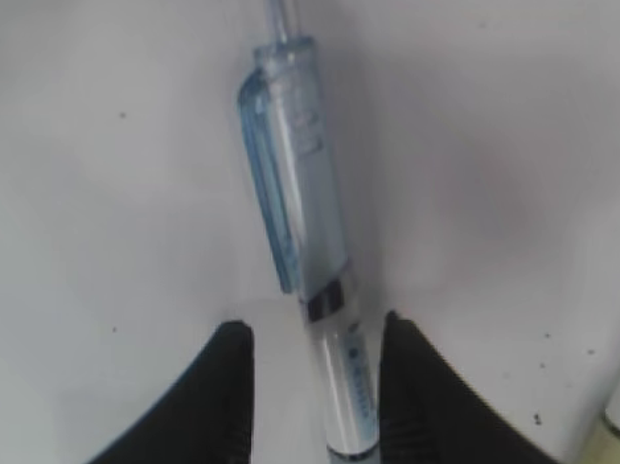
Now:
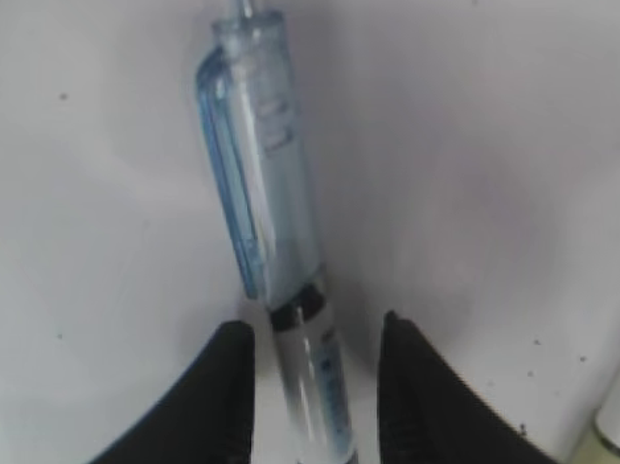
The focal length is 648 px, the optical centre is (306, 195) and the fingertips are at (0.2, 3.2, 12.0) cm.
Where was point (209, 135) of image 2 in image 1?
[249, 146]
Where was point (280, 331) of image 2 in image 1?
[313, 320]
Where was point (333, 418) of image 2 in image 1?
[360, 403]
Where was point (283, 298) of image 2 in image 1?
[313, 292]
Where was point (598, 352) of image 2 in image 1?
[605, 345]
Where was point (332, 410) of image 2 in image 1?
[359, 395]
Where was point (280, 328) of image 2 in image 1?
[313, 318]
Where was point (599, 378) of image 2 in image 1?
[607, 370]
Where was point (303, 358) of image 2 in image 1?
[332, 346]
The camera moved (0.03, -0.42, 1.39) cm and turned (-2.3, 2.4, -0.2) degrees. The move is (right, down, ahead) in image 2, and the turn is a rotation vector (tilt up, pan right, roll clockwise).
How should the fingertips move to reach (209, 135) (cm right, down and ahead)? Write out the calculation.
Match in image 1: (249, 146)
Lens distortion: small
With the camera's turn undone = (249, 146) rotated by (2.3, -2.4, 0.2) degrees = (221, 119)
Parallax in y = 119 − 135 = -16 px
Pixels from centre = 119 − 195 = -76 px
Depth = (focal length × move down − pixels from centre × move ahead) / parallax = (648 × (-0.42) − (-76) × 1.39) / (-16) = (-272.16 − (-105.64)) / (-16) = -166.52 / (-16) = 10.4 cm
Right of the camera = (x − centre x) × depth / focal length = (209 − 306) × 10.4 / 648 = -1.6 cm
Down from the camera = (y − centre y) × depth / focal length = (135 − 195) × 10.4 / 648 = -1.0 cm
Offset = (right, down, depth) − fingertips = (-1.6, -1.0, 10.4) − (0.2, 3.2, 12.0) = (-1.8, -4.2, -1.6) cm
Is that point where the fingertips would close? no
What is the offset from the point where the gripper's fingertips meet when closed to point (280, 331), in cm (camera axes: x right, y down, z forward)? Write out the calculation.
Match in image 1: (313, 320)
Lens distortion: small
With the camera's turn undone = (313, 320) rotated by (2.3, -2.4, 0.2) degrees = (286, 293)
Parallax in y = 293 − 331 = -38 px
Pixels from centre = 293 − 195 = 98 px
Depth = (focal length × move down − pixels from centre × move ahead) / parallax = (648 × (-0.42) − 98 × 1.39) / (-38) = (-272.16 − 136.22) / (-38) = -408.38 / (-38) = 10.7 cm
Right of the camera = (x − centre x) × depth / focal length = (280 − 306) × 10.7 / 648 = -0.4 cm
Down from the camera = (y − centre y) × depth / focal length = (331 − 195) × 10.7 / 648 = 2.2 cm
Offset = (right, down, depth) − fingertips = (-0.4, 2.2, 10.7) − (0.2, 3.2, 12.0) = (-0.6, -1.0, -1.3) cm
Is that point where the fingertips would close? maybe
